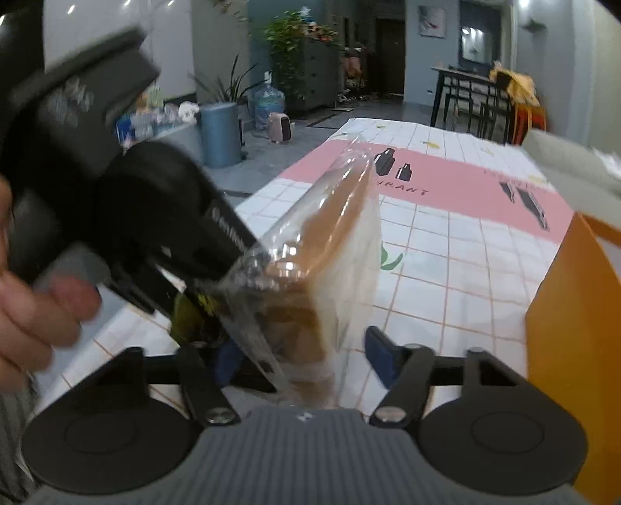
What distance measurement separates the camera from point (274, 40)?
7.396 feet

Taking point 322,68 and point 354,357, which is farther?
point 322,68

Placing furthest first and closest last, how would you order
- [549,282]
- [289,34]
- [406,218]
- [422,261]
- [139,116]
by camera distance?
[289,34]
[139,116]
[406,218]
[422,261]
[549,282]

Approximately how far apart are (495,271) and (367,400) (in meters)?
0.206

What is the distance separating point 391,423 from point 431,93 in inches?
206.30

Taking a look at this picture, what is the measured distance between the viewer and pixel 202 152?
1.704m

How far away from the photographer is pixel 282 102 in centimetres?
241.9

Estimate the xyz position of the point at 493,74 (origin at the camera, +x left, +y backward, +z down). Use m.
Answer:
(-1.960, -2.108, -1.978)

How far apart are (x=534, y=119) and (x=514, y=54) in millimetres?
2001

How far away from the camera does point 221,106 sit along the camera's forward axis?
1.530m

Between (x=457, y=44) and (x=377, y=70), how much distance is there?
5.516 ft

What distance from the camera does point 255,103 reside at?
2.380 meters

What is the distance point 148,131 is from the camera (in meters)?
1.386

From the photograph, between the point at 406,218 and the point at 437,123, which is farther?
the point at 437,123

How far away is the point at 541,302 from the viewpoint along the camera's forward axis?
0.185 m

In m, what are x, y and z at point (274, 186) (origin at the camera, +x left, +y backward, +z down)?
(0.049, -0.439, -0.118)

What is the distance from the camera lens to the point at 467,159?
590 millimetres

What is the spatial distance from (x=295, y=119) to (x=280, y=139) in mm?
1026

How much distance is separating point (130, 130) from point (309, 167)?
1.459m

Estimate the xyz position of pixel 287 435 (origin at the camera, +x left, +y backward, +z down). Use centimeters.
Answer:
(0.4, -5.0, 3.4)

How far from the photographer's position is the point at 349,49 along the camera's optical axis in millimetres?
4268

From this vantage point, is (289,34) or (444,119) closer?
(289,34)

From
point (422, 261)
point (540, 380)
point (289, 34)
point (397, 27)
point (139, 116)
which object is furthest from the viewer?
point (397, 27)
